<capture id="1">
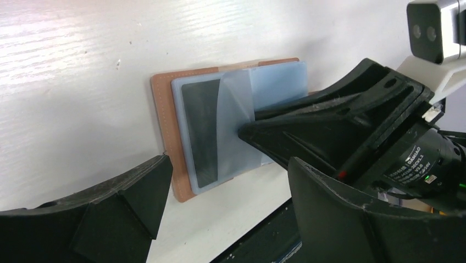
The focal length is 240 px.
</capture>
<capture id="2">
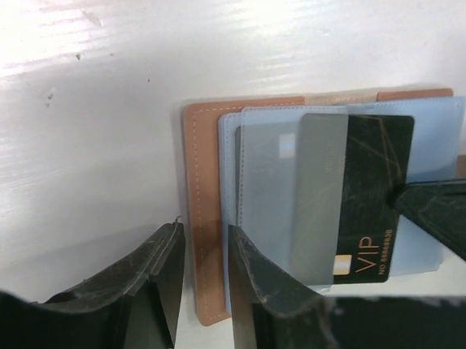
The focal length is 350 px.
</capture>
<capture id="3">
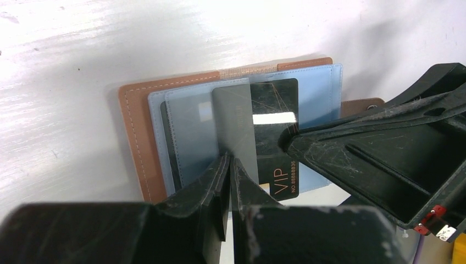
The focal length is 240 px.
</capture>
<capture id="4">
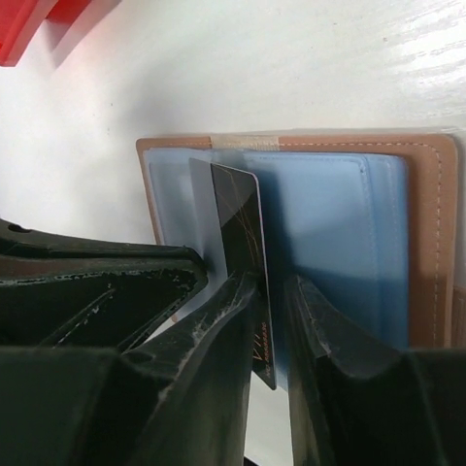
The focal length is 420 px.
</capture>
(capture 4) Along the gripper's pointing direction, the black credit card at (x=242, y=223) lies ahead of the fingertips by 20 mm.
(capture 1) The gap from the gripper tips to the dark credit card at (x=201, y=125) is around 54 mm.
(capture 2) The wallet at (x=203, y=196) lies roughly 14 mm from the fingertips.
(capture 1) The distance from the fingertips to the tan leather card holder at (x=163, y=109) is 68 mm.
